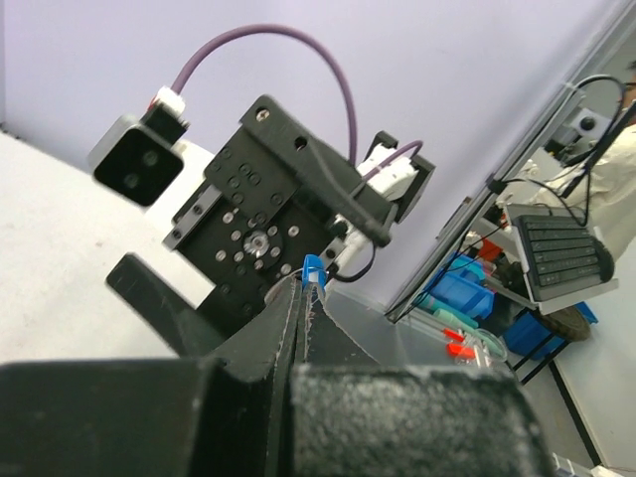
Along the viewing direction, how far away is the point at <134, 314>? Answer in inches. Approx. 25.8 in
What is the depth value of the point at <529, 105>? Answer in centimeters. Approx. 69.2 cm
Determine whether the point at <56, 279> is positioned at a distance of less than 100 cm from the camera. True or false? True
